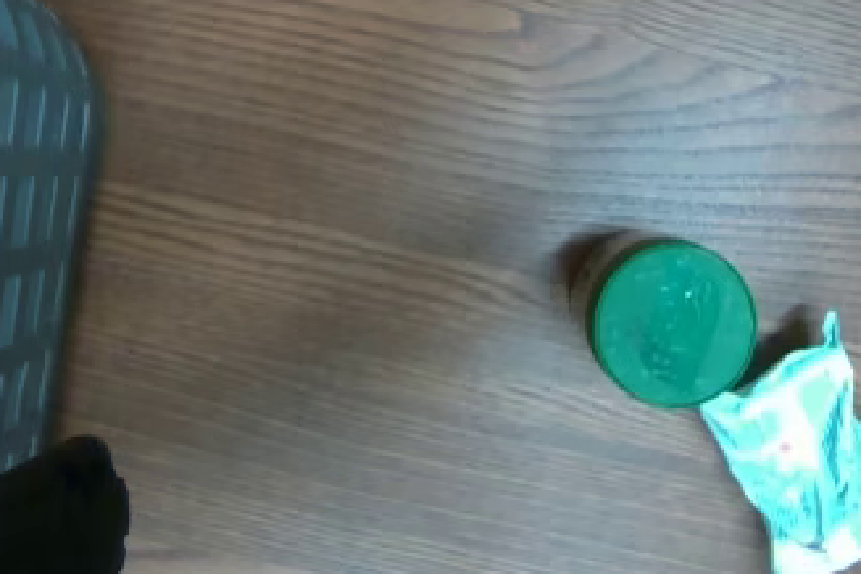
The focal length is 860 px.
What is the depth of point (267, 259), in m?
0.406
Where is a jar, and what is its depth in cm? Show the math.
Position in the image: (670, 319)
Edges: (591, 349), (740, 275)
Size in the image = √((740 − 591)² + (349 − 275)²) = 166 px
True size ≈ 6.5 cm
Distance = focal length × true size ÷ size in the image = 860 × 6.5 ÷ 166 = 33.7 cm
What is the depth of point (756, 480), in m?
0.400
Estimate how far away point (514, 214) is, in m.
0.415
